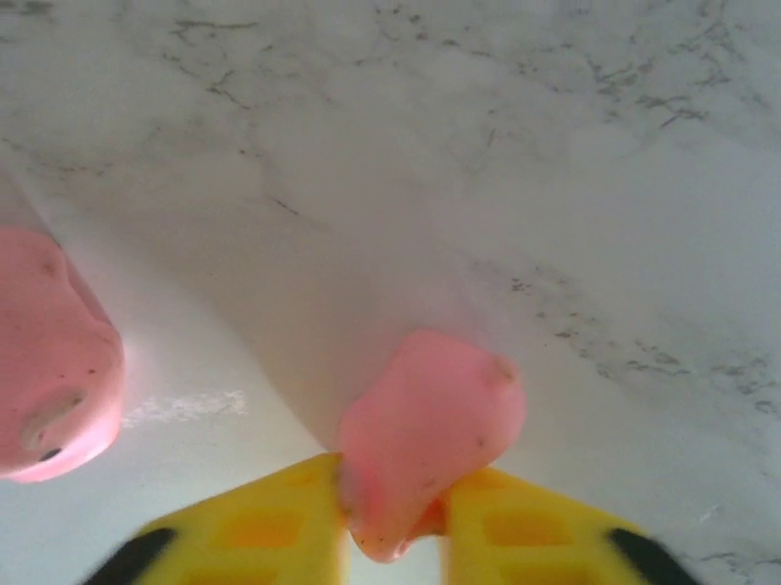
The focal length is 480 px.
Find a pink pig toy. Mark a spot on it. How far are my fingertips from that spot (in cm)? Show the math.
Where the fingertips would meet: pixel (393, 481), depth ≈ 9.3 cm
Pink pig toy: pixel (61, 346), depth ≈ 7.5 cm
Forward = object depth − fingertip depth = 7.5 − 9.3 = -1.8 cm
Right of the fingertips ≈ -5.2 cm
Down from the fingertips ≈ -2.8 cm
Straight-line distance = √(forward² + right² + down²) = √((-1.8)² + (-5.2)² + (-2.8)²) = 6.2 cm
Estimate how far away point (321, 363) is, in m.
0.098
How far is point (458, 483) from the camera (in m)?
0.081
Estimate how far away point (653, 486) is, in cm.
11.5
